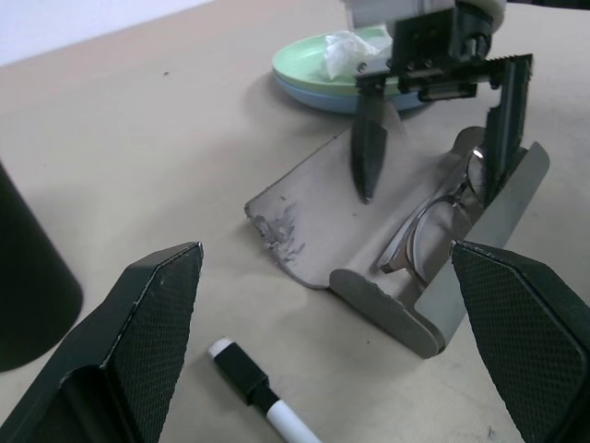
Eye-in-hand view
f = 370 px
In this picture, how far from the camera is the grey case seen at (369, 245)?
Answer:
21.1cm.
Is pixel (401, 51) nearer than 10cm to the camera or not? Write 1 for yes and 0 for no.
Answer:
0
Depth reading at the crumpled white tissue seen at (348, 51)?
Answer:
33.0cm.
Who's closer to the camera, pixel (470, 53) or pixel (291, 355)?
Answer:
Pixel (291, 355).
What's the camera depth reading for pixel (515, 117)?
Answer:
18.1cm.
how far apart pixel (470, 53) and the grey case seen at (369, 245)
Answer:
11.9cm.
How far from the crumpled white tissue seen at (348, 51) is pixel (291, 355)?
Answer:
27.8cm.
Identify whichever of pixel (254, 270) and pixel (458, 244) lies farther from the camera.
Answer:
Pixel (254, 270).
